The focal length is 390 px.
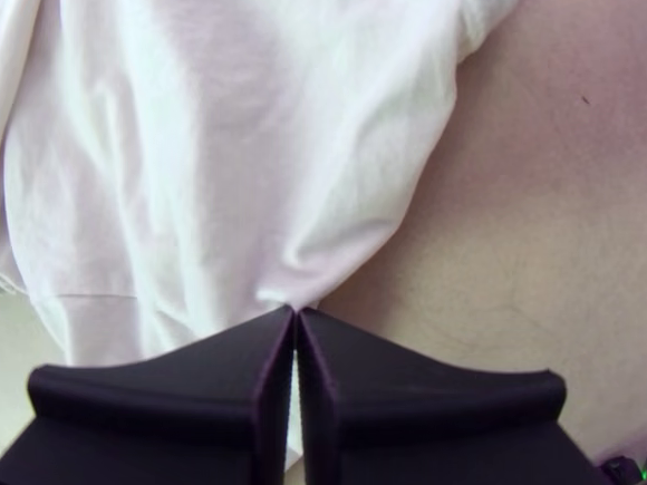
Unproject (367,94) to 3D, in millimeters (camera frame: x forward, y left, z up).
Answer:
(105, -13, 43)

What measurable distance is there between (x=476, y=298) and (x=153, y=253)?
0.12 metres

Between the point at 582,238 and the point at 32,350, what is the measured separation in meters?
0.31

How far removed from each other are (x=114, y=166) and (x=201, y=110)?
1.79 inches

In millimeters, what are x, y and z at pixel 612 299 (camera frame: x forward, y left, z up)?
(120, -116, -25)

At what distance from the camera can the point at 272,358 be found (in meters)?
0.07

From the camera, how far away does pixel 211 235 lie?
0.380 ft

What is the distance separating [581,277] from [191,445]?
0.460ft

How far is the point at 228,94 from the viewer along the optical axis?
0.369ft

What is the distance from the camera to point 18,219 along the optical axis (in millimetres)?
132

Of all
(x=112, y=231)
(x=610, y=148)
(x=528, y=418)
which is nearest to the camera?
(x=528, y=418)

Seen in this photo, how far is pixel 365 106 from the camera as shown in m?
0.10

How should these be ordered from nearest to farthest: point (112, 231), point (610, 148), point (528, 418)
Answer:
point (528, 418)
point (610, 148)
point (112, 231)

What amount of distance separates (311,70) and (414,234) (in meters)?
0.06

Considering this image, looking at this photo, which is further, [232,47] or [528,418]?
[232,47]

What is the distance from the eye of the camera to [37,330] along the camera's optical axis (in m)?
0.19

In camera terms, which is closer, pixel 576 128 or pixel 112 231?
pixel 576 128

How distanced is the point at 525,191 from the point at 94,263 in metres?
0.16

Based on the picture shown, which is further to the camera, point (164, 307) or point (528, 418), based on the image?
point (164, 307)

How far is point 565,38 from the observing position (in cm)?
9.9

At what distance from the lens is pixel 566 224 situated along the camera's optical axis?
11.7 cm

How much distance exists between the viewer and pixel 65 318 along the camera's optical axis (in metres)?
0.13

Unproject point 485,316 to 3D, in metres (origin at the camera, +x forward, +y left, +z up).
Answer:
(0.132, -0.061, -0.028)
